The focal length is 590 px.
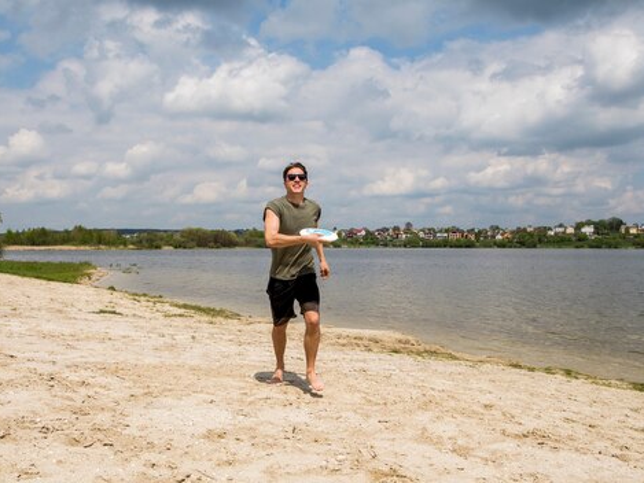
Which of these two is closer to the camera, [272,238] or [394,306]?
[272,238]

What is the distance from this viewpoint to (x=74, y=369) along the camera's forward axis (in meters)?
7.45

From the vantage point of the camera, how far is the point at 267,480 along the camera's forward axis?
4609 mm

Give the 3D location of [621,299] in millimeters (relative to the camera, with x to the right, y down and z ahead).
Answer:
(18495, 3620, 37251)

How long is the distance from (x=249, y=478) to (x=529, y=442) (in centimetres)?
318

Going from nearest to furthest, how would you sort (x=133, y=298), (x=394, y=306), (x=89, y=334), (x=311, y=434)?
(x=311, y=434) < (x=89, y=334) < (x=133, y=298) < (x=394, y=306)

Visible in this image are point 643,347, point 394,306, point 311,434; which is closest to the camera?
point 311,434

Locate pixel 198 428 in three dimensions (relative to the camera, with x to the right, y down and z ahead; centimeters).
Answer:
(-120, 182, 563)

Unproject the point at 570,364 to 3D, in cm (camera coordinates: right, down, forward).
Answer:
(671, 333, 1622)

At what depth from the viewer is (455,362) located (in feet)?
41.4

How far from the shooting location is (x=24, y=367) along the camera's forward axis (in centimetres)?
723

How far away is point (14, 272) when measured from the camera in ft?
134

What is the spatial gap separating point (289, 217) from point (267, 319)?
15980mm

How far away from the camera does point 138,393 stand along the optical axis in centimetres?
667

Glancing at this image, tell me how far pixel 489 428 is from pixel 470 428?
249mm

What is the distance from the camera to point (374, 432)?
19.6 feet

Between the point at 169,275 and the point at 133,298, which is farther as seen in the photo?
the point at 169,275

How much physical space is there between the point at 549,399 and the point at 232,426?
537 centimetres

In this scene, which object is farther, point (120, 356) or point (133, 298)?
point (133, 298)

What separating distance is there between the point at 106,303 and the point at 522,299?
997 inches

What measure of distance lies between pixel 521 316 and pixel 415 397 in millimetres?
21786

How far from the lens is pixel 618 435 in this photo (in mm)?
7107

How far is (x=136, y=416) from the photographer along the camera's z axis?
19.1 ft
